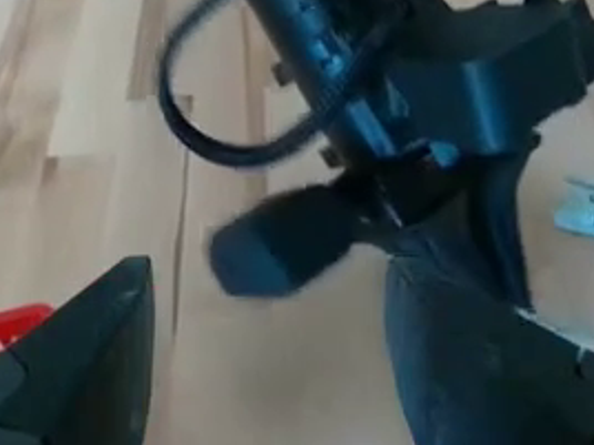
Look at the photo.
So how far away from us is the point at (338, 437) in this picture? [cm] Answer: approx. 30.1 cm
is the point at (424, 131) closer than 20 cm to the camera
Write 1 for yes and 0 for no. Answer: 0
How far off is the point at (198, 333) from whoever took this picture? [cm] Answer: approx. 33.3 cm
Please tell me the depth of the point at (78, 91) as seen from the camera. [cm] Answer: approx. 44.6 cm
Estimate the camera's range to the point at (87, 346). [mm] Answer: approx. 74 mm
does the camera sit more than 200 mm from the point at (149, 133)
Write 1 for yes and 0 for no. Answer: 1
